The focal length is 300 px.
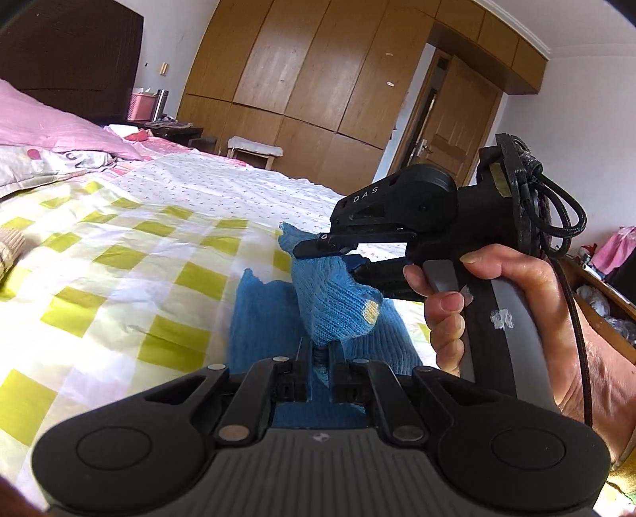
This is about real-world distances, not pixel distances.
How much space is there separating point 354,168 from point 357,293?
231.6 centimetres

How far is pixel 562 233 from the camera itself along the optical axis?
0.121 m

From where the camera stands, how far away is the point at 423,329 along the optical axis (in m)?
0.430

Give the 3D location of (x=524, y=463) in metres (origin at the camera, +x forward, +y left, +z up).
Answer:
(0.042, -0.043, -0.039)

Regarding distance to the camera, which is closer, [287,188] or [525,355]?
[525,355]

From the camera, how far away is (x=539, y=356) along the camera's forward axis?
0.110 meters

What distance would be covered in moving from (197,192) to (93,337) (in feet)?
1.852

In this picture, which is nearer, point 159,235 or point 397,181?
point 397,181

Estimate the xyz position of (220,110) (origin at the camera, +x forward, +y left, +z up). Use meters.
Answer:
(1.961, 0.783, 1.294)

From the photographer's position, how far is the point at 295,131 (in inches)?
82.30

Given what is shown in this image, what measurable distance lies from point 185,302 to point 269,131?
2.138m

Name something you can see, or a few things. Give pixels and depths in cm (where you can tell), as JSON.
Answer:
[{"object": "small stool", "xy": [254, 147], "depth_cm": 185.9}, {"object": "door", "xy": [457, 119], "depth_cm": 249.8}, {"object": "wooden wardrobe", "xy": [318, 88], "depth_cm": 194.2}, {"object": "yellow-checked bedsheet", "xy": [119, 278], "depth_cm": 27.0}, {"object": "blue knitted sweater", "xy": [274, 314]}]

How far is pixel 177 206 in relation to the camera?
550mm

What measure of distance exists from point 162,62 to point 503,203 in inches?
83.58

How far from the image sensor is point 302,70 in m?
1.865

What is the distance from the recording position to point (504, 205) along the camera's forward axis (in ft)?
0.456

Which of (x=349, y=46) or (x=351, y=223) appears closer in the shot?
(x=351, y=223)

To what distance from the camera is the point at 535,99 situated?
2.025 m
